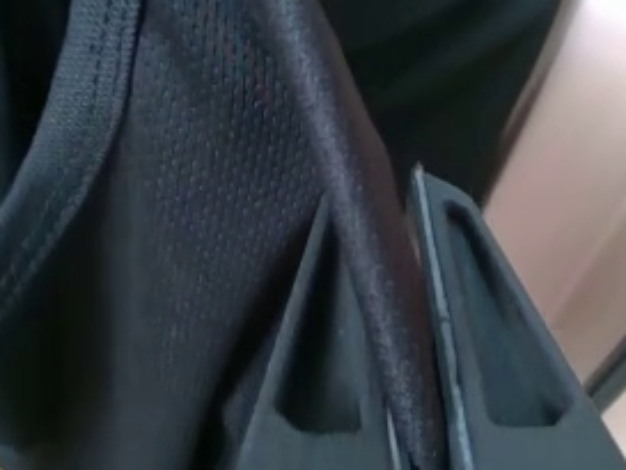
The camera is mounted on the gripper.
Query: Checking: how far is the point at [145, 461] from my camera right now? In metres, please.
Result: 0.152 m.
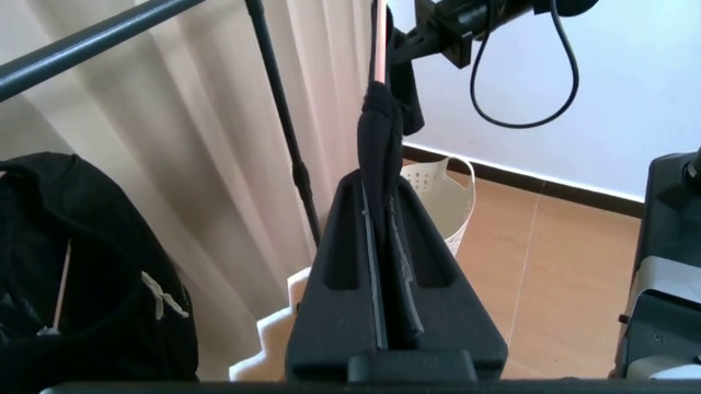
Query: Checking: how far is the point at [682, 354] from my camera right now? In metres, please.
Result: 0.377 m.
